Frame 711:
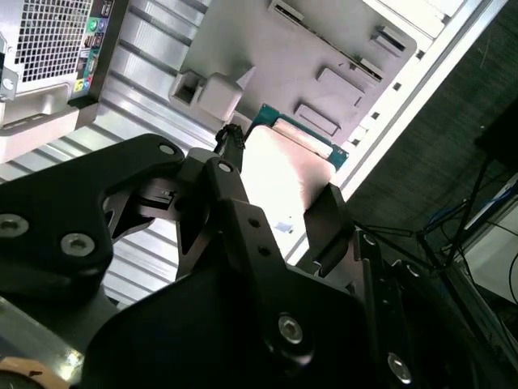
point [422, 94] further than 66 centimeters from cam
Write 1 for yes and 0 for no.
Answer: 0
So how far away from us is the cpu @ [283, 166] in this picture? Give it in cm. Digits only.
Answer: 14.7
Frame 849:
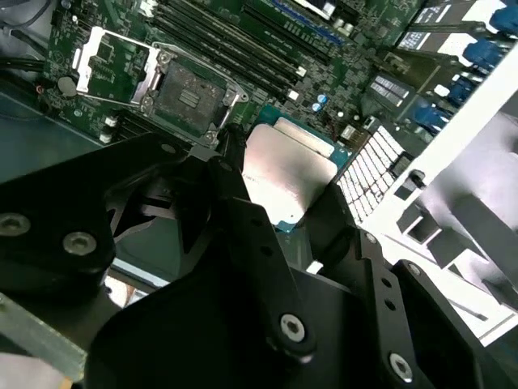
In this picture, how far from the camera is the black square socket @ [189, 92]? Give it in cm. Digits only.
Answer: 31.7
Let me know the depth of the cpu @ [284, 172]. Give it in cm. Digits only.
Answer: 15.0
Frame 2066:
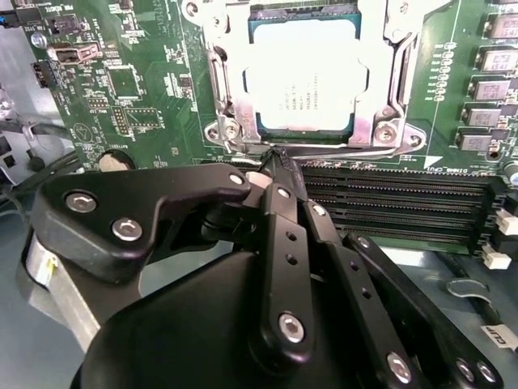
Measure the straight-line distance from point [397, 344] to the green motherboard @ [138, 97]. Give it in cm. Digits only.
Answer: 15.7
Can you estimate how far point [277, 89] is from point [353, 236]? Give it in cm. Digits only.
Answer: 6.8
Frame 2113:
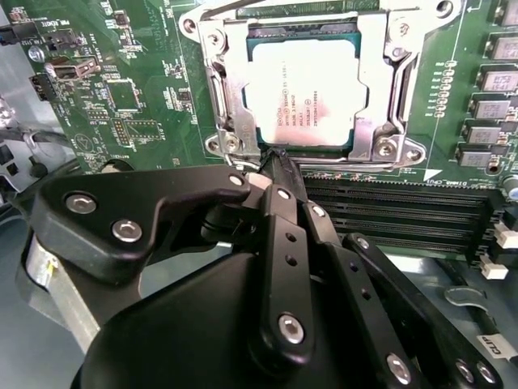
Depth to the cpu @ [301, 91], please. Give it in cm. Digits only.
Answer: 12.9
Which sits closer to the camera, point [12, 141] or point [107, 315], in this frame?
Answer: point [107, 315]
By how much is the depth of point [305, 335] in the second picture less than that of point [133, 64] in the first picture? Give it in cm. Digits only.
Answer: 32.7
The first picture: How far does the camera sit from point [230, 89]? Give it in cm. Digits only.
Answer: 25.1
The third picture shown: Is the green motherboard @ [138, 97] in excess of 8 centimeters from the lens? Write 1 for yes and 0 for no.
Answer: 1
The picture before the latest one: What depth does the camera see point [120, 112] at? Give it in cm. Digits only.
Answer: 17.4
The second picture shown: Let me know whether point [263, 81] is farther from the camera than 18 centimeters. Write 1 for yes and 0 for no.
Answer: 1
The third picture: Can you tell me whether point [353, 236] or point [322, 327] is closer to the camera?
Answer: point [322, 327]
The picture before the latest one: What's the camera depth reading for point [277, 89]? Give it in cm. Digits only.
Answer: 13.6
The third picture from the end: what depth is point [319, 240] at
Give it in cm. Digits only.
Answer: 14.3
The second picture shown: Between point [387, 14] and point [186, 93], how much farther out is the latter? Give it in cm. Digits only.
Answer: 4.3
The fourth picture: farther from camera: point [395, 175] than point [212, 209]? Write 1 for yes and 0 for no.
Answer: 1
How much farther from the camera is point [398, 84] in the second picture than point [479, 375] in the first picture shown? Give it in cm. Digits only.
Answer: 15.3
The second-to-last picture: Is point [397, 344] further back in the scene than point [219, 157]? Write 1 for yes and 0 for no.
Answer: 0
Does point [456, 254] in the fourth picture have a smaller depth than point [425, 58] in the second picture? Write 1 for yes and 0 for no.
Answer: 1
